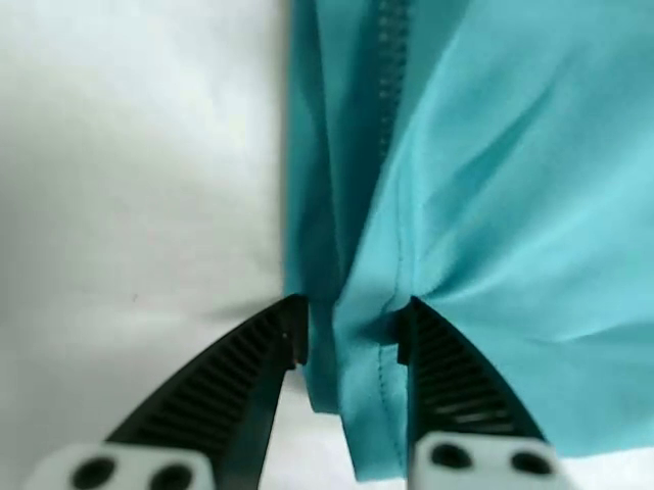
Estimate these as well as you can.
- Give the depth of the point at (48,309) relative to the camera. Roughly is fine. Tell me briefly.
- 11 cm.
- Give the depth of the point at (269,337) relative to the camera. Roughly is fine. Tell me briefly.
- 11 cm.
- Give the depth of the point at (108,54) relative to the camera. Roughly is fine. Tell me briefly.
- 9 cm.
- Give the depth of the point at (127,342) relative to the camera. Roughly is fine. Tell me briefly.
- 12 cm.
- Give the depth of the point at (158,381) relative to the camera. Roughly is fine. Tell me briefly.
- 13 cm.
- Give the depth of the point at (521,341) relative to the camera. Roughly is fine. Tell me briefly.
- 15 cm.
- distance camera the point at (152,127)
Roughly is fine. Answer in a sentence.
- I'd say 9 cm.
